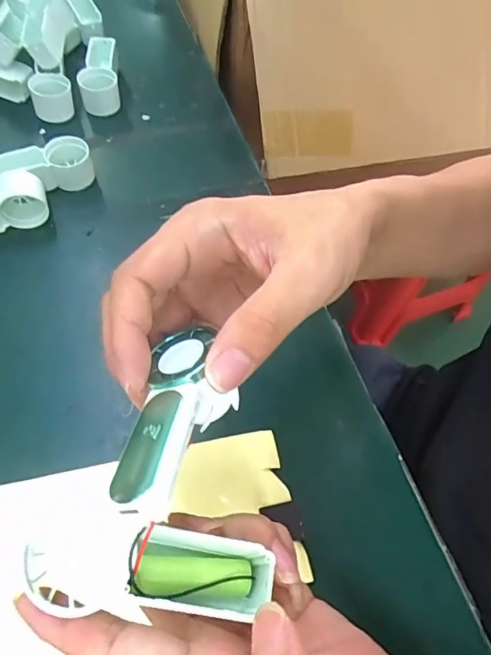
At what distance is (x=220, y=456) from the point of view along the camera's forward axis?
330 millimetres

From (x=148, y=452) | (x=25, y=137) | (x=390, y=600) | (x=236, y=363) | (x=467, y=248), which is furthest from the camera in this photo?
(x=25, y=137)

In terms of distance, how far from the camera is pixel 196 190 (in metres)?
0.478

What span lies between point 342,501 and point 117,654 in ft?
0.651

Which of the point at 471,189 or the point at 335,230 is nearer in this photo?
the point at 335,230

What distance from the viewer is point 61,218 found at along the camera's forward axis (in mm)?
442

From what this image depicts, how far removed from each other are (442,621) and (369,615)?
4.9cm

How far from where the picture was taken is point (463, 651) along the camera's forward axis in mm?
291

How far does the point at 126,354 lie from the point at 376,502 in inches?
8.99

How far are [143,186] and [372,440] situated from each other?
332mm

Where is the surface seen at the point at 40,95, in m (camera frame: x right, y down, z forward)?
(-0.212, -0.240, 0.481)

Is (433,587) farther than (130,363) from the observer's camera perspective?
Yes

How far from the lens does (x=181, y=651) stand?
0.165 metres

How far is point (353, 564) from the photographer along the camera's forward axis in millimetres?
307

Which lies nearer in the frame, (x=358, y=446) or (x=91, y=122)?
(x=358, y=446)

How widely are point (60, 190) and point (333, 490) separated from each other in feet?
1.219

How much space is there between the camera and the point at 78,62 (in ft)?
1.888

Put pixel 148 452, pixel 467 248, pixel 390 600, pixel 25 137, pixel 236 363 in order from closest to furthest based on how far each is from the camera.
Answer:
pixel 148 452 < pixel 236 363 < pixel 390 600 < pixel 467 248 < pixel 25 137

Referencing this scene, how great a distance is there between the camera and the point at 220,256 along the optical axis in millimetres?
213

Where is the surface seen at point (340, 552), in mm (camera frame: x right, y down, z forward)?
(64, 150, 310)

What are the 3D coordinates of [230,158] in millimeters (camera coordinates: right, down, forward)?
(-16, -180, 495)

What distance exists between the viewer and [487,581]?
31.0cm

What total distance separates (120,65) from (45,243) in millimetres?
280
